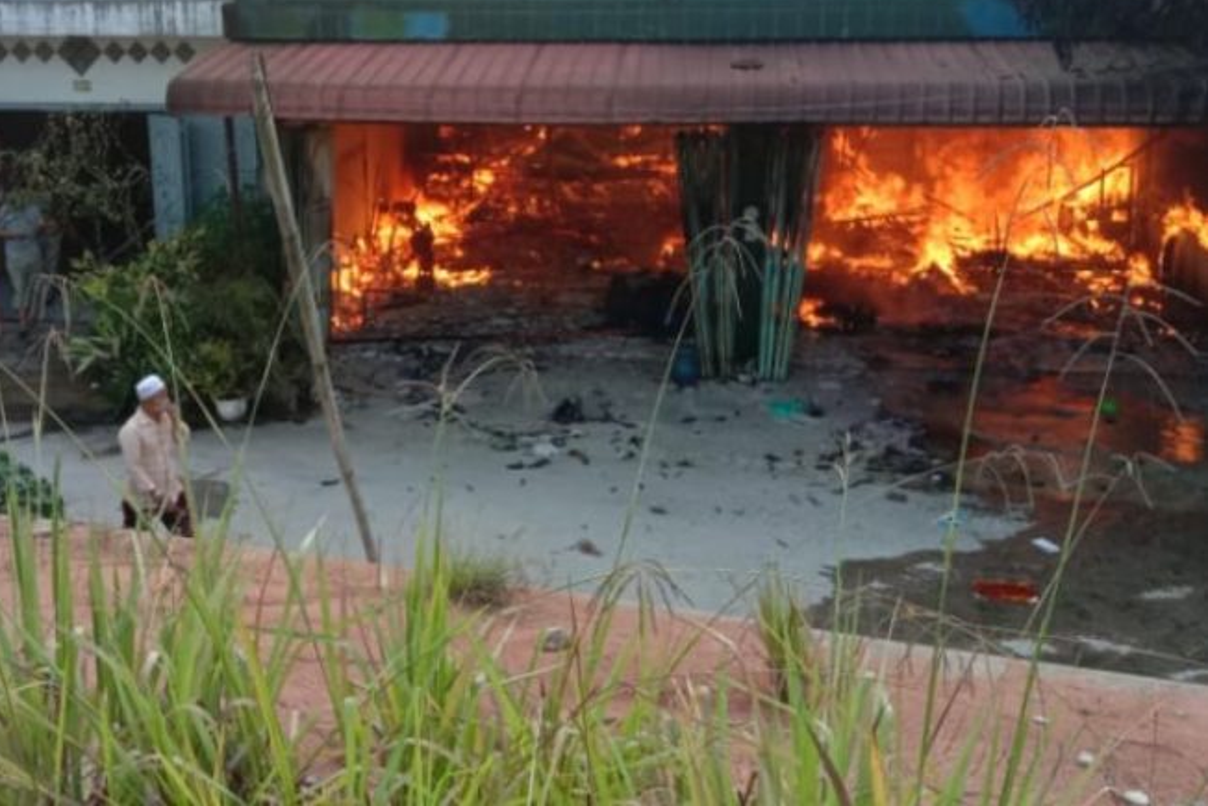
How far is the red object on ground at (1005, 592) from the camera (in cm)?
716.2
